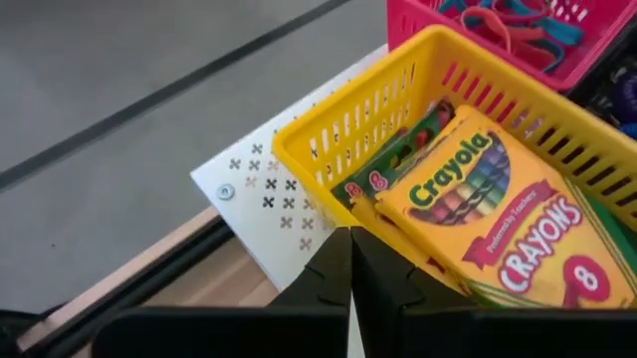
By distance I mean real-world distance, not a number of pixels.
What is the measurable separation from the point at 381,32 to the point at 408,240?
1.77 meters

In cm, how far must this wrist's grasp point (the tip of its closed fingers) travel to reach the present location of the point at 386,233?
3.7

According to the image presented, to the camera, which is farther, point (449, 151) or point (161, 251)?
point (161, 251)

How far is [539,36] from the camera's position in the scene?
0.21 m

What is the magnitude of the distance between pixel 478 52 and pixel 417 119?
0.173ft

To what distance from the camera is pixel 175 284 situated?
28.8cm

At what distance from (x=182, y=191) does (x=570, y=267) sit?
50.55 inches

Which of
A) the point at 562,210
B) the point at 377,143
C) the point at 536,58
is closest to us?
the point at 562,210

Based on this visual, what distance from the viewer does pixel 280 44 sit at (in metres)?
1.64

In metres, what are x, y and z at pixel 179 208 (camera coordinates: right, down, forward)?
(-0.533, 0.098, 1.210)

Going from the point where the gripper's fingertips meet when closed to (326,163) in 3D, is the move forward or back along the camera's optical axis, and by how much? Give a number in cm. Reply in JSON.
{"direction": "forward", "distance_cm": 4.4}

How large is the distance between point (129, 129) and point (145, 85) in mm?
259

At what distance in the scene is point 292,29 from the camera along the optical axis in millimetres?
1686

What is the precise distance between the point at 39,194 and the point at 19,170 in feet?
0.53

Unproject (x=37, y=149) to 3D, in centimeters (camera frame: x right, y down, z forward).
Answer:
(-118.5, -13.7, 133.1)

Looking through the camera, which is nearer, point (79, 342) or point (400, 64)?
point (400, 64)

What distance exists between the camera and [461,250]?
130 millimetres

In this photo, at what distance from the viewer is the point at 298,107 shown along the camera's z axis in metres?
0.21

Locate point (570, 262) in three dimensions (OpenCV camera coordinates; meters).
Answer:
(0.100, 0.032, 0.128)

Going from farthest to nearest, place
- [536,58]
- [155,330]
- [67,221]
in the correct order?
1. [67,221]
2. [536,58]
3. [155,330]

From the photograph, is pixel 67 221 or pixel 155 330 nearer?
pixel 155 330

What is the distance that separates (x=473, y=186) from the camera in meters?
0.14

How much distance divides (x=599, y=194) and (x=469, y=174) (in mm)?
63

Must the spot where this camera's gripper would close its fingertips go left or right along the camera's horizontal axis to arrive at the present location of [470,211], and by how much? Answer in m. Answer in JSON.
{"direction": "right", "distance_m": 0.053}

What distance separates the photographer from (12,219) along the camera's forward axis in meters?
1.19

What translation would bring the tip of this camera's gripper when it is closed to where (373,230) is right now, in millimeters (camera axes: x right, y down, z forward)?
(13, 2, 34)

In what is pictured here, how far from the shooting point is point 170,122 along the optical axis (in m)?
1.40
